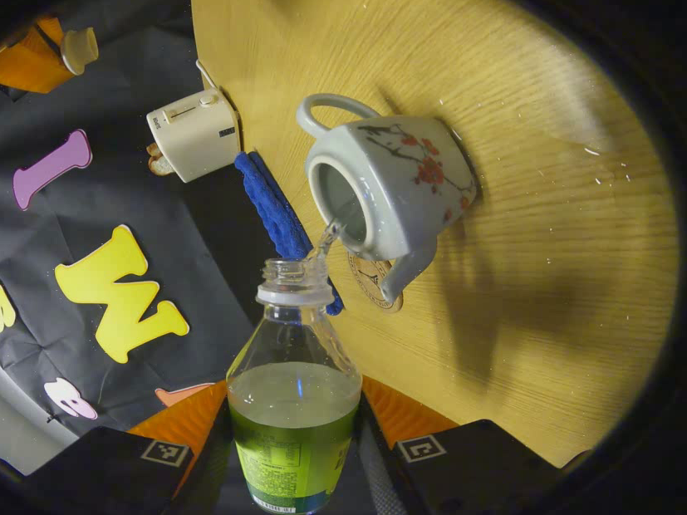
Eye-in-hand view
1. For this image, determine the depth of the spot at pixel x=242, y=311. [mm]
565 mm or so.
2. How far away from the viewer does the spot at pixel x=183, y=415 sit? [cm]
That's 7.8 cm.
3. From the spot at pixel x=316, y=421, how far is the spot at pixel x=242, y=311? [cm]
Best guess: 53.3 cm.
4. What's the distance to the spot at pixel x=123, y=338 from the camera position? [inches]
Its depth is about 18.1 in.
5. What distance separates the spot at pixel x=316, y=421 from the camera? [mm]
85 mm from the camera.
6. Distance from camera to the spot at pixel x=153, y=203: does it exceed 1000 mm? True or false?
False.
